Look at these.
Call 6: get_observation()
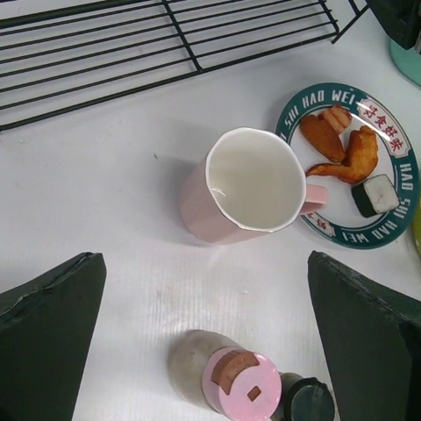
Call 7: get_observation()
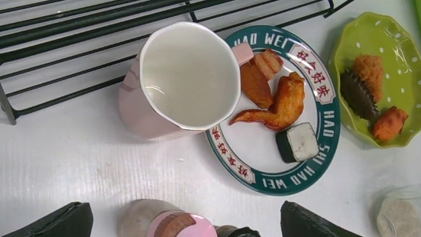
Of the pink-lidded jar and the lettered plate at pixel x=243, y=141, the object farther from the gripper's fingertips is the lettered plate.
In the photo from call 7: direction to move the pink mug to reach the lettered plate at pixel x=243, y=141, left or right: right
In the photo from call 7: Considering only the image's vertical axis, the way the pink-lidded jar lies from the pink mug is down.
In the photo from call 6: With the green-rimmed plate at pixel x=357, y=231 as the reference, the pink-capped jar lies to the left in the picture.
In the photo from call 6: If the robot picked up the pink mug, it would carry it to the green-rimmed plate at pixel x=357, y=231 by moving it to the right in the frame.
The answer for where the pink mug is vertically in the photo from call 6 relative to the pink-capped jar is up.
